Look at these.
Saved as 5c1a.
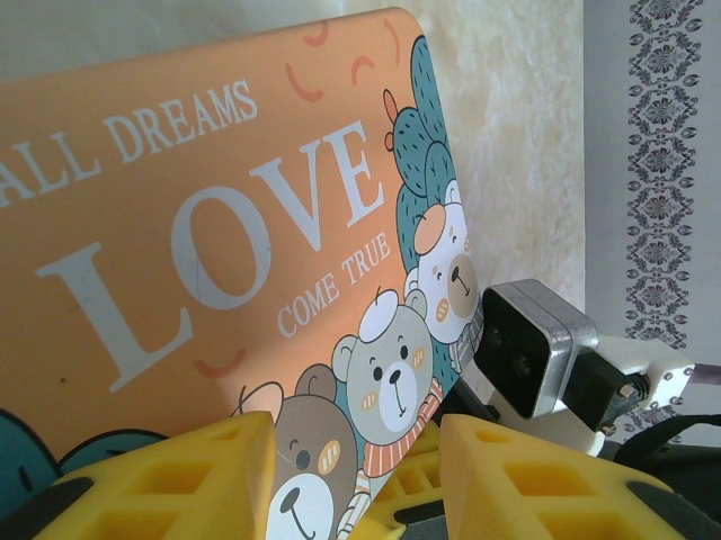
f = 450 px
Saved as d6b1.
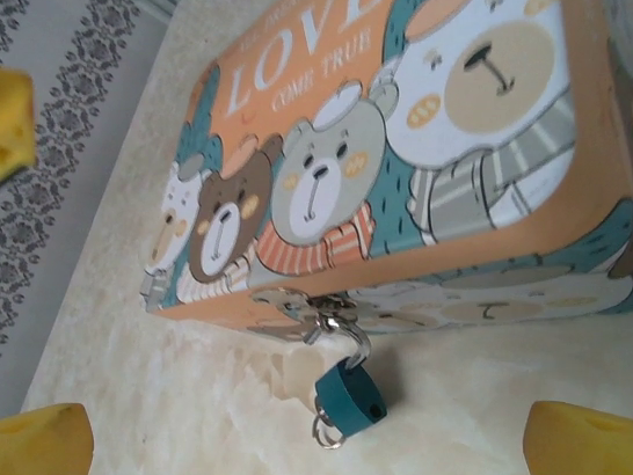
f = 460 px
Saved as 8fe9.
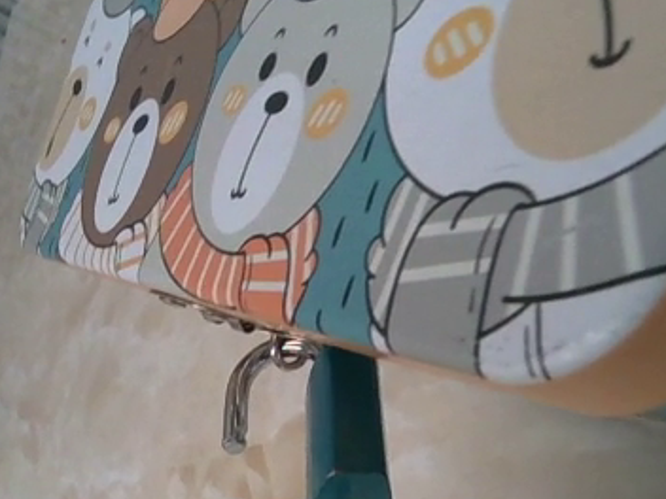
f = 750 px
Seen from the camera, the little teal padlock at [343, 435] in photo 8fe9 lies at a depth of 4 inches.
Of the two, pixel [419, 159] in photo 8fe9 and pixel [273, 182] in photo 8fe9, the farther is pixel [273, 182] in photo 8fe9.
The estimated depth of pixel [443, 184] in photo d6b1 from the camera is 4 inches.
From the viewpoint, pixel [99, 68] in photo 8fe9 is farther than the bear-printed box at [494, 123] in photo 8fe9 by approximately 4 inches.
